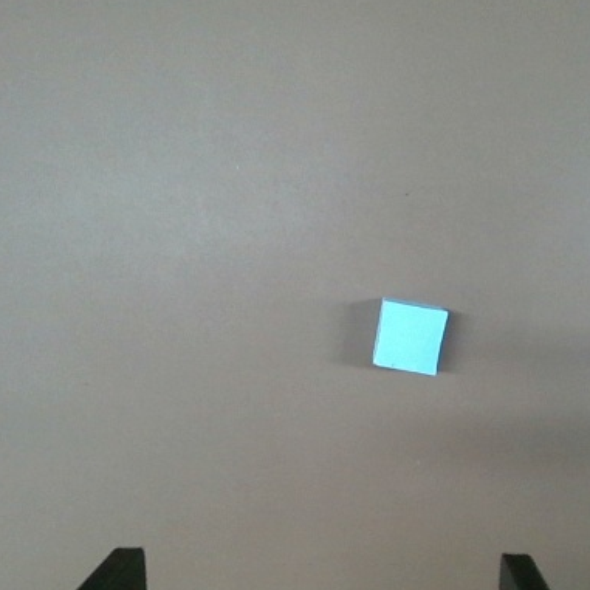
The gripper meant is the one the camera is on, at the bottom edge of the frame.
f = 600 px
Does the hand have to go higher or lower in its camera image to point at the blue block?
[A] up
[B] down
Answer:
A
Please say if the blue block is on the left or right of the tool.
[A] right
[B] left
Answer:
A
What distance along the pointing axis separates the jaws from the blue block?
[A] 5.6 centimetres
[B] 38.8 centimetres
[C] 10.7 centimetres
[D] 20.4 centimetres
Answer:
B
